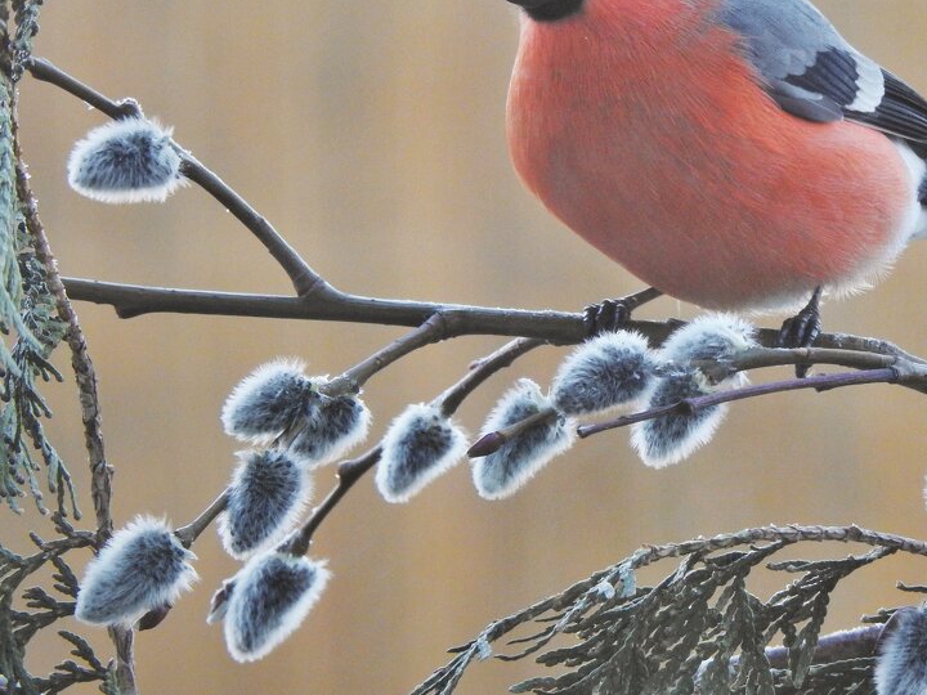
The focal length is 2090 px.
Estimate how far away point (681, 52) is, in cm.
50.5
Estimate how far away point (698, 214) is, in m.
0.481
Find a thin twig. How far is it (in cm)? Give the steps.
Pixel: (204, 182)
Edges: (36, 57), (330, 288)
Size in pixels = sqrt((330 - 36)^2 + (288 - 57)^2) = 374 px
True size: about 7.2 cm
Distance = focal length * true size / size in pixels = 2090 * 7.2 / 374 = 40.2 cm
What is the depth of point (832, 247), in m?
0.507
